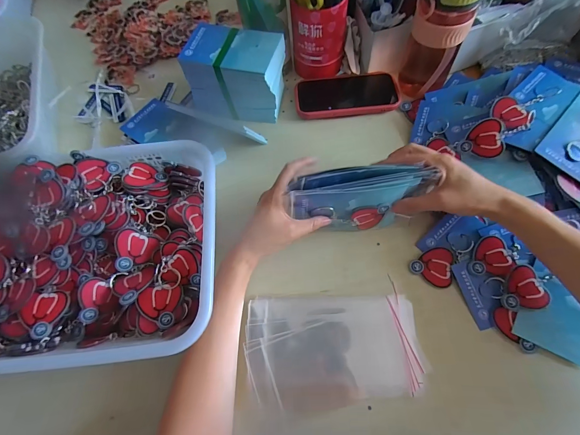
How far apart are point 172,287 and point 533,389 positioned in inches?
16.55

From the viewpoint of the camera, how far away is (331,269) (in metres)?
0.39

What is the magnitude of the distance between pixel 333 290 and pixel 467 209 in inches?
7.40

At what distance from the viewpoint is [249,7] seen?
0.44 m

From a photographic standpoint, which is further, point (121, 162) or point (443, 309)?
point (121, 162)

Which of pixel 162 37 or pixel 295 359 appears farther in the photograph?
pixel 162 37

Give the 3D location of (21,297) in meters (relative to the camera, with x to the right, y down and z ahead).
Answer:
(-0.311, 0.093, 0.340)

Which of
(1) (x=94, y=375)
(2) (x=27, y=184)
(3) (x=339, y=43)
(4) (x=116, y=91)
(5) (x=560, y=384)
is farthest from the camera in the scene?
(4) (x=116, y=91)

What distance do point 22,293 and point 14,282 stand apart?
1.8 cm

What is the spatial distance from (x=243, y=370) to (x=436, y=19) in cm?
51.0

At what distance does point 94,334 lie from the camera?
1.229 ft

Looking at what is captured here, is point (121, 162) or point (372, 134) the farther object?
point (372, 134)

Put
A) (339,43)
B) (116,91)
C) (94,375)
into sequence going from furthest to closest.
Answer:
(116,91), (339,43), (94,375)

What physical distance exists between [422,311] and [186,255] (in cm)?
29.7

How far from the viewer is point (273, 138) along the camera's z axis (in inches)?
19.23

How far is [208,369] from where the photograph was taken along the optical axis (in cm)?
29.7

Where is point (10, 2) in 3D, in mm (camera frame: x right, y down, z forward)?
(-564, -435, 592)

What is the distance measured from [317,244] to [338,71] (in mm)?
332

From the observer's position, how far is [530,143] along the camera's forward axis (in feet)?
1.27

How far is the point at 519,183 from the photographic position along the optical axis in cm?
38.9

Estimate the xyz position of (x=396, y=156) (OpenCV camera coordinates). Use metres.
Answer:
(0.139, -0.079, 0.382)

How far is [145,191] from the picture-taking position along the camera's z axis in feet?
1.29

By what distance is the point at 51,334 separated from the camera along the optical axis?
33.9 cm
